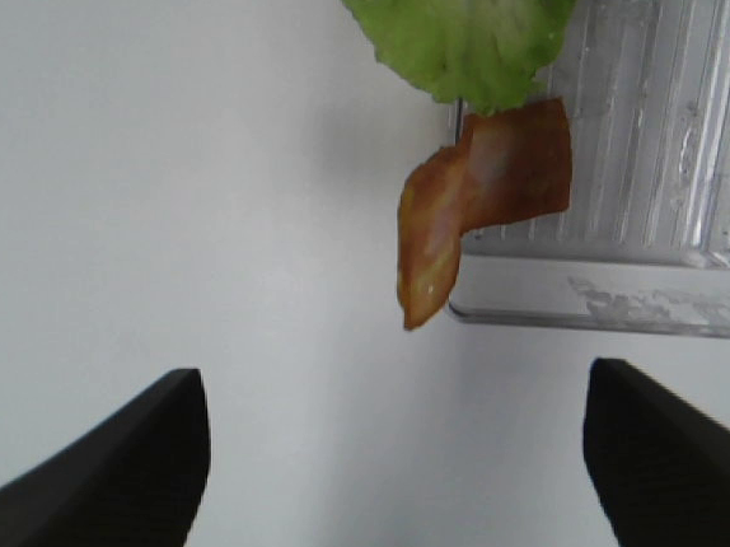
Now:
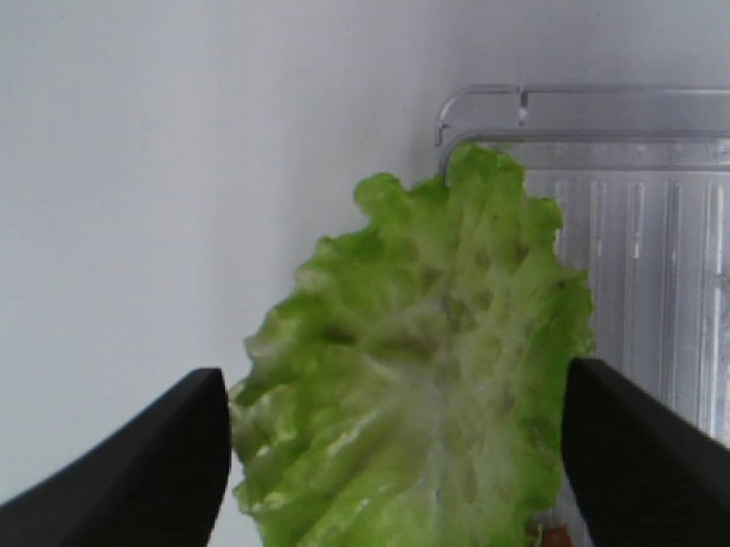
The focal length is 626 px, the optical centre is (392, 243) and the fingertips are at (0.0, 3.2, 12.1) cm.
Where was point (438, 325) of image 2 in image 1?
out of view
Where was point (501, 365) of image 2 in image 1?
out of view
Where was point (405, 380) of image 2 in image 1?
out of view
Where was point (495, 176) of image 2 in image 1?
out of view
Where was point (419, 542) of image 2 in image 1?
[451, 11]
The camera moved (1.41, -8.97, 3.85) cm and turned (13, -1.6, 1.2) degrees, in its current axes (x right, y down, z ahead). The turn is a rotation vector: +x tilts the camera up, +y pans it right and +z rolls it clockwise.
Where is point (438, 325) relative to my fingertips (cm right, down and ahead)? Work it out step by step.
In image 1: out of view, so can't triangulate
Estimated depth: about 14.0 cm
Right of the camera = (x - centre x) * depth / focal length = (438 - 392) * 14.0 / 626 = 1.0 cm
Down from the camera = (y - centre y) * depth / focal length = (325 - 243) * 14.0 / 626 = 1.8 cm
Offset = (right, down, depth) - fingertips = (1.0, 1.8, 14.0) - (0.0, 3.2, 12.1) = (1.0, -1.4, 1.9) cm
Between the fingers? no
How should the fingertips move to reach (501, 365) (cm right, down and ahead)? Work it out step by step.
In image 1: out of view, so can't triangulate
Estimated depth: about 16.1 cm
Right of the camera = (x - centre x) * depth / focal length = (501 - 392) * 16.1 / 626 = 2.8 cm
Down from the camera = (y - centre y) * depth / focal length = (365 - 243) * 16.1 / 626 = 3.1 cm
Offset = (right, down, depth) - fingertips = (2.8, 3.1, 16.1) - (0.0, 3.2, 12.1) = (2.8, -0.1, 4.0) cm
Between the fingers? no
